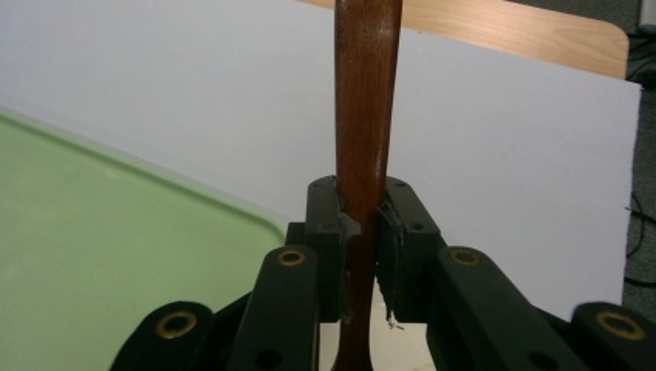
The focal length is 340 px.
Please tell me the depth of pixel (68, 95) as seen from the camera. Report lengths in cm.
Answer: 32.4 cm
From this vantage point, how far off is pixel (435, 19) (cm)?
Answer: 35.7 cm
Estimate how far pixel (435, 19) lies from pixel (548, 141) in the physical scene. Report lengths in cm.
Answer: 17.7 cm
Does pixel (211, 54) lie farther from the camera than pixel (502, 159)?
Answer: yes
